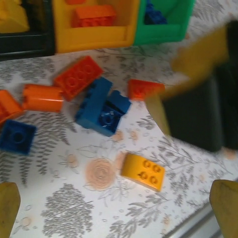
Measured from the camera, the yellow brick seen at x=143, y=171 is 25.6cm away.
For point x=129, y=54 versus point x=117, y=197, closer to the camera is point x=117, y=197.
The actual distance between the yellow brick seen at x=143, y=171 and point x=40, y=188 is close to 12.8cm.
